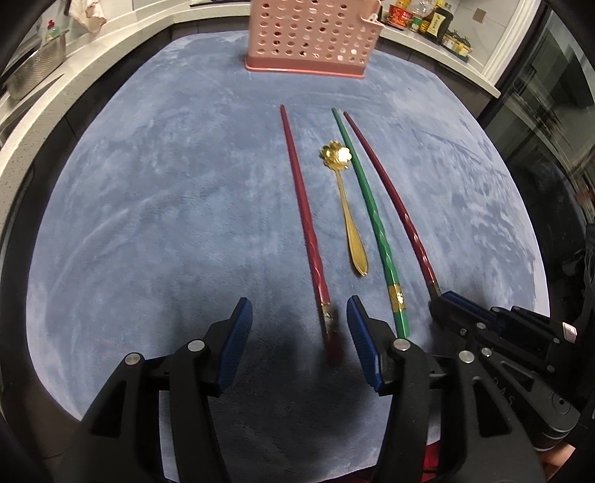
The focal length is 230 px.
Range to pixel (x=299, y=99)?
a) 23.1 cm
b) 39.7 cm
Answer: a) 23.1 cm
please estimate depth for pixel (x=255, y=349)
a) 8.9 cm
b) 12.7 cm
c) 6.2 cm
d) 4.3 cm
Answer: b) 12.7 cm
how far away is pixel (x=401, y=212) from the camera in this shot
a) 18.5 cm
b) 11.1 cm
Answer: a) 18.5 cm
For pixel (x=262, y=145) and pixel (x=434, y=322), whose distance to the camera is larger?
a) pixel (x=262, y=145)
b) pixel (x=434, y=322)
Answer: a) pixel (x=262, y=145)
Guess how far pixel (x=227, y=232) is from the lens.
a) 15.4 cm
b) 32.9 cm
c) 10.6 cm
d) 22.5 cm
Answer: a) 15.4 cm
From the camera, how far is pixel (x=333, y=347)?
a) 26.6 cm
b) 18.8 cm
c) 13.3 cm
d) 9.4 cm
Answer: c) 13.3 cm
